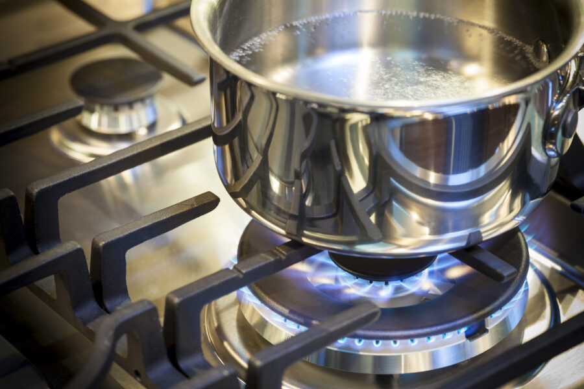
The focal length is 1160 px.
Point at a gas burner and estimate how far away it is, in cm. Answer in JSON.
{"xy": [407, 306], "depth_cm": 52.3}
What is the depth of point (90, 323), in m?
0.505
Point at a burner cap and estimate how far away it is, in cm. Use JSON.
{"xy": [391, 320], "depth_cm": 51.5}
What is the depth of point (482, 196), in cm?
47.2
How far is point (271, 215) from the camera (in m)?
0.492
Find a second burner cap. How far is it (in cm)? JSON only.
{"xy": [116, 81], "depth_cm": 66.7}
